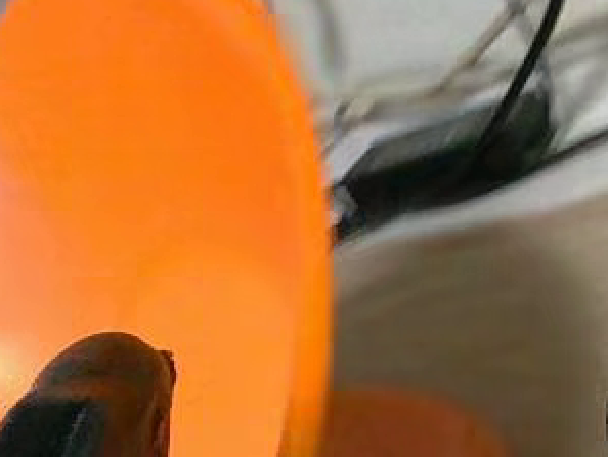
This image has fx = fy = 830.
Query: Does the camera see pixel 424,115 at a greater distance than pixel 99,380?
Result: Yes
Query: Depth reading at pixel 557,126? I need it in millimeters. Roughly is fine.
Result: Depth: 480 mm.
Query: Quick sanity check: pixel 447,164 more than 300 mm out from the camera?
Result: Yes
